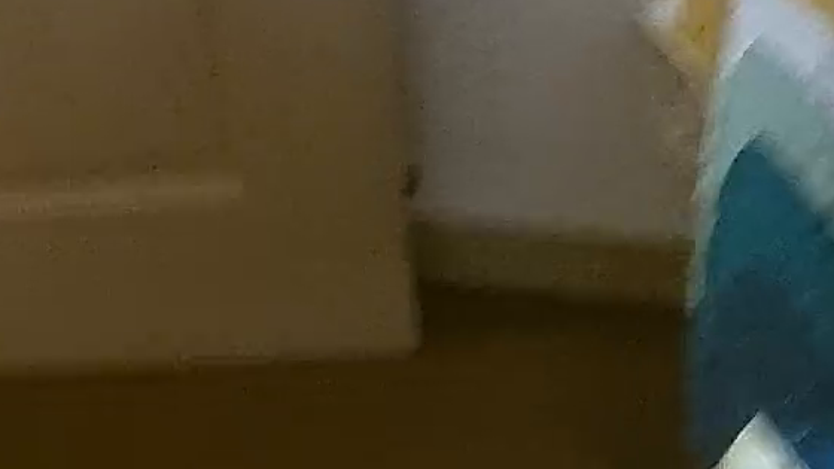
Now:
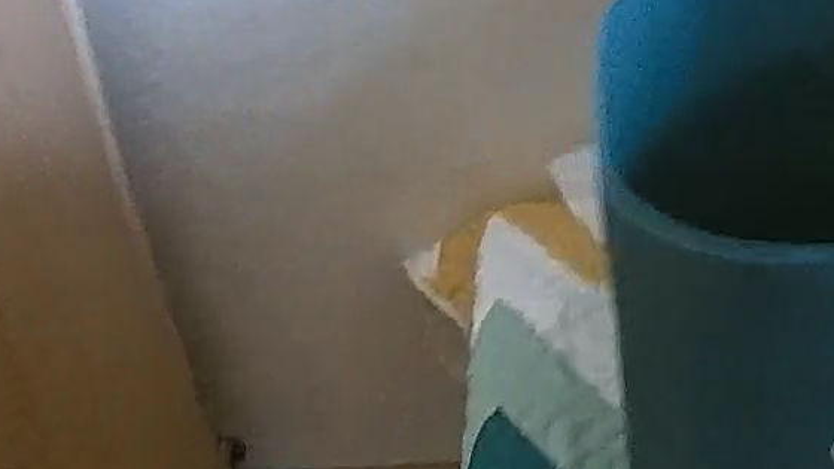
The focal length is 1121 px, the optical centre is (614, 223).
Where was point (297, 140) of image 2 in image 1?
out of view
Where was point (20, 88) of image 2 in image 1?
out of view
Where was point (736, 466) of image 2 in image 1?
out of view
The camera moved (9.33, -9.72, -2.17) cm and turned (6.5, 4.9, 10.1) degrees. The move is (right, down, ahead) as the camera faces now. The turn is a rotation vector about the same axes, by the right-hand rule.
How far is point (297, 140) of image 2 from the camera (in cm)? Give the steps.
In image 1: out of view, so can't triangulate
Estimated depth ≈ 82.7 cm
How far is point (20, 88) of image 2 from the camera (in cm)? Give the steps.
In image 1: out of view, so can't triangulate
Estimated depth ≈ 65.4 cm
